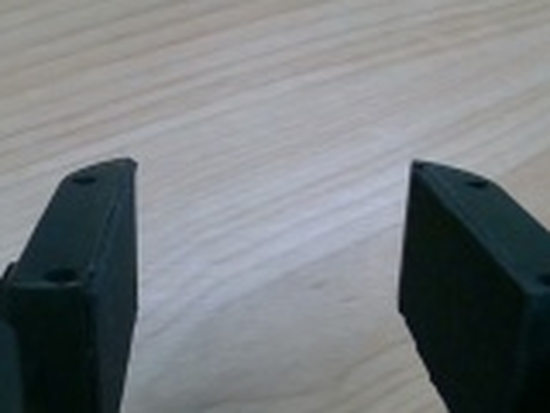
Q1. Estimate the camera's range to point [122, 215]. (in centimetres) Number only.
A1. 9.1

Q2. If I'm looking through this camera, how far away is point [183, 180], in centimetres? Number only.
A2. 15.4

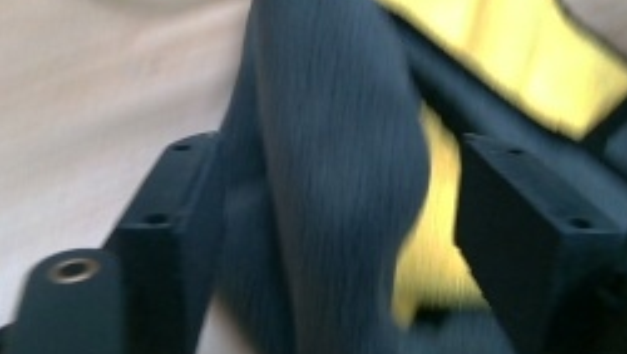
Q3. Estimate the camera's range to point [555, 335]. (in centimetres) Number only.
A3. 7.6

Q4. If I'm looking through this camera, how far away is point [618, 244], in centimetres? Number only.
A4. 7.1

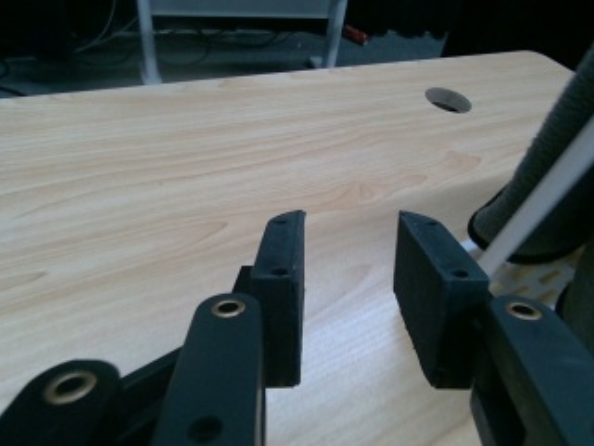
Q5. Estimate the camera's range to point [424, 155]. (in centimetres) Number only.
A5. 33.7

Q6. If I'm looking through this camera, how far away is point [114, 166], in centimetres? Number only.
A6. 27.6

